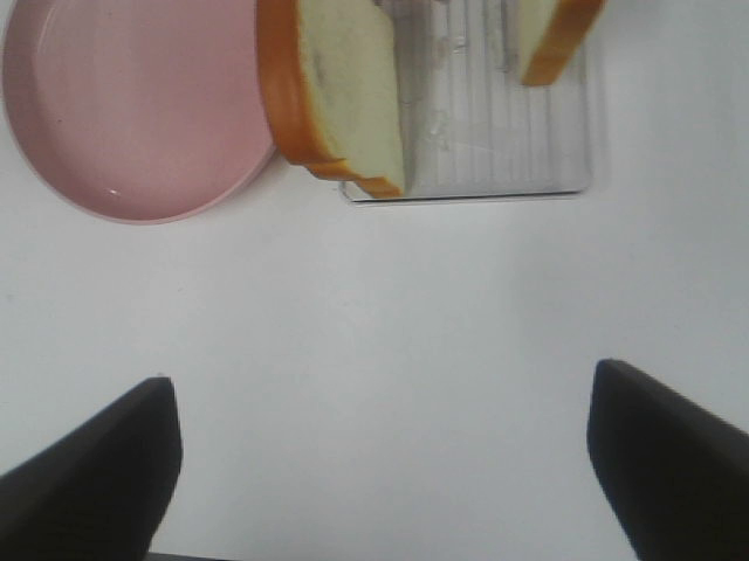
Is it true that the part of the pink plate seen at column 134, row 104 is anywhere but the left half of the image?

no

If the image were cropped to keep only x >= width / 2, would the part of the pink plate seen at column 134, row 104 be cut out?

yes

